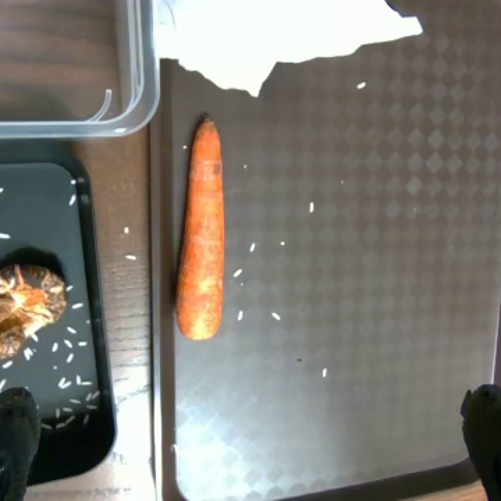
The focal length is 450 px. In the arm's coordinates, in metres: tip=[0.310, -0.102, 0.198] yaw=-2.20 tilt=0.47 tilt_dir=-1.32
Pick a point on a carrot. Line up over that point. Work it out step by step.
Carrot: pixel (201, 272)
Going straight down, the gripper lands at: (154, 274)
Error right in the picture ~ 0.026 m
Error up in the picture ~ 0.003 m
Picture right, in the arm's axes = (cos(yaw), sin(yaw)) = (cos(-2.20), sin(-2.20)) = (-0.589, -0.808)
Picture up, in the arm's axes = (-sin(yaw), cos(yaw)) = (0.808, -0.589)
Move = error right * picture right + error up * picture up = 0.026 * (-0.589, -0.808) + 0.003 * (0.808, -0.589) = (-0.013, -0.023) m
Target = tip + move = (0.310, -0.102) + (-0.013, -0.023) = (0.297, -0.125) m
Distance to move = sqrt((-0.013)**2 + (-0.023)**2) = 0.026 m
Already lined up (within 0.02 m)? 0.026 >= 0.02, so no
